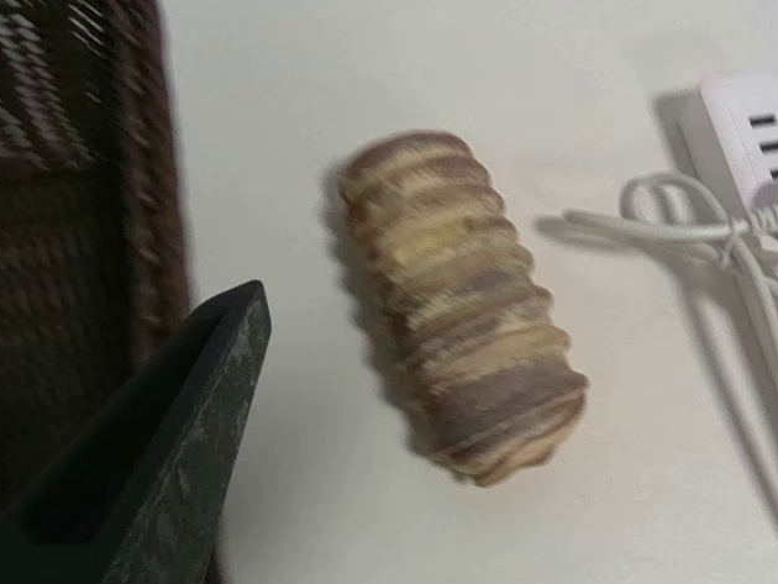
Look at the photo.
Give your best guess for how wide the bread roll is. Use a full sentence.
To fit around the bread roll, the fingers should spread 0.079 metres.

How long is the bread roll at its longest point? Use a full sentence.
From one end to the other, the bread roll is roughly 0.147 metres.

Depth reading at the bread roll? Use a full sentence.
The distance from the camera to the bread roll is 0.313 metres.

